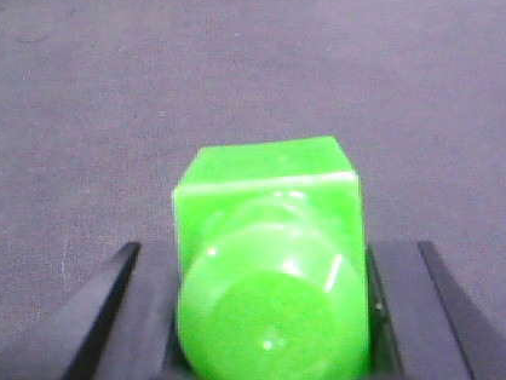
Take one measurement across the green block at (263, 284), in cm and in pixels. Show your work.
Real span: about 3.0 cm
Opposite edges: (180, 288), (366, 280)
Span in pixels = sqrt((366 - 180)^2 + (288 - 280)^2) = 186 px
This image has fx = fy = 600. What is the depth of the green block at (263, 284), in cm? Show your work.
Distance from the camera = focal length * real span / span in pixels = 600 * 3.0 / 186 = 9.7 cm
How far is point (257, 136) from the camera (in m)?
0.647
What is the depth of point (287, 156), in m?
0.119
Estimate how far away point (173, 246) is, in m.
0.113
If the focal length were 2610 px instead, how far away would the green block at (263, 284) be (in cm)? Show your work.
Distance from the camera = focal length * real span / span in pixels = 2610 * 3.0 / 186 = 42.1 cm
